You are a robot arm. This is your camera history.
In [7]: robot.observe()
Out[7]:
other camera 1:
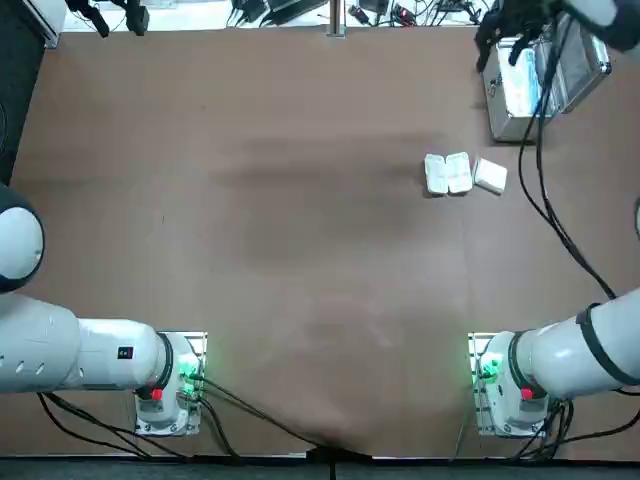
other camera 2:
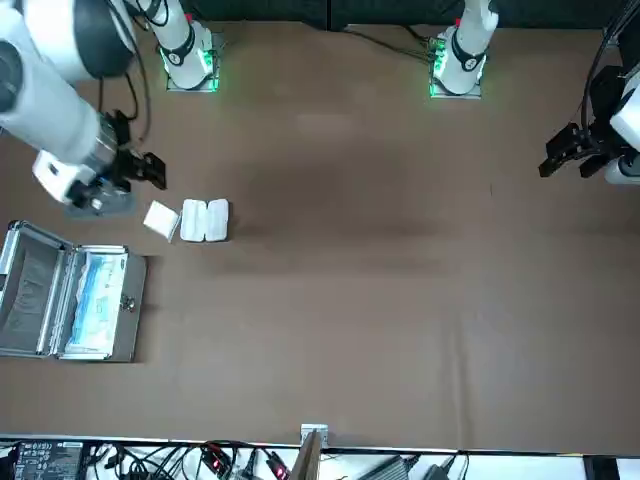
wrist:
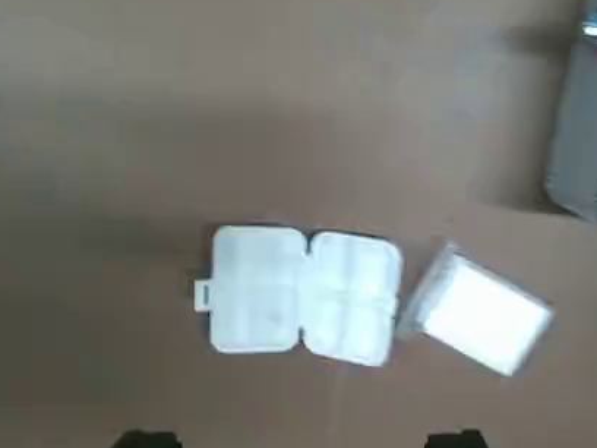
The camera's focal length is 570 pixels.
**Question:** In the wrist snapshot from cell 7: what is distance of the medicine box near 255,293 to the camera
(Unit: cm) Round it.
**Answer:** 48

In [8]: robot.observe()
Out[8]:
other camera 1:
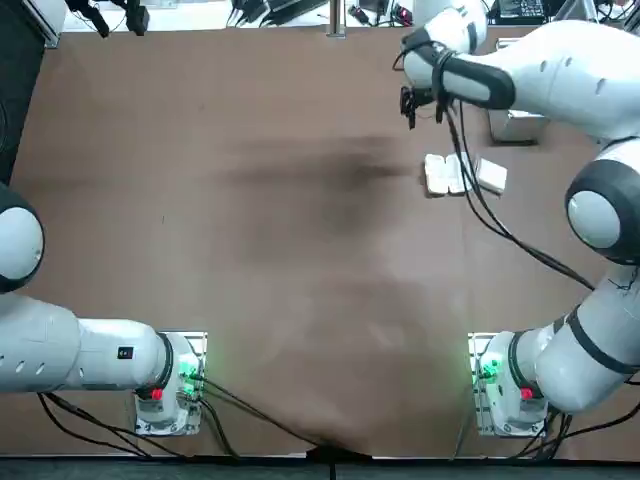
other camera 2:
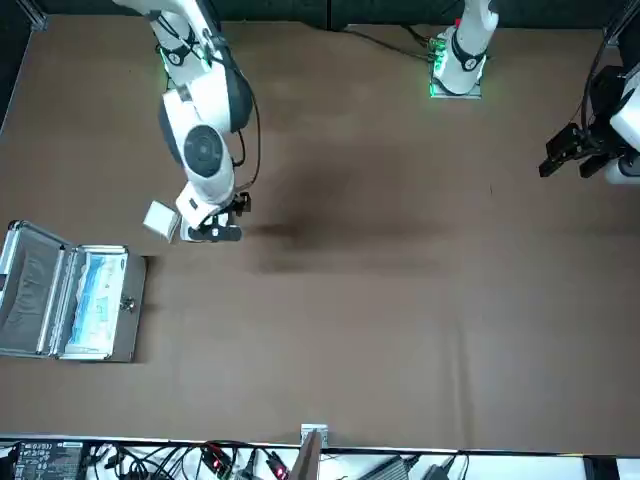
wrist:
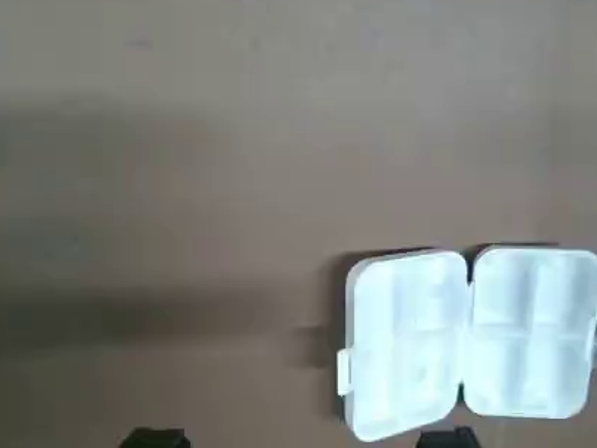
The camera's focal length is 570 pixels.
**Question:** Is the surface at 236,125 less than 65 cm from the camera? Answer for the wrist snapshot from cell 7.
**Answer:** Yes

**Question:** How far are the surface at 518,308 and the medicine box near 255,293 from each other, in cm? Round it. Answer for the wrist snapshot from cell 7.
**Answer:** 23

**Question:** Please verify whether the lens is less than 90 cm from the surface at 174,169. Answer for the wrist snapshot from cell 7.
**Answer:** Yes

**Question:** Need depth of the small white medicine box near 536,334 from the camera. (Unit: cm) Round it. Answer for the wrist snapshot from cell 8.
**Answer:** 34

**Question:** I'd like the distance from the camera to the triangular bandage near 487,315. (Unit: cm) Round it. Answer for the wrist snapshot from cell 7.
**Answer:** 48

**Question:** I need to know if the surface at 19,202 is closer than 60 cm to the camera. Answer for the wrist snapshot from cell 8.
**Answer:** Yes

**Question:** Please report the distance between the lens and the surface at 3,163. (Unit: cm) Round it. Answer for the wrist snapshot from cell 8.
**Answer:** 29

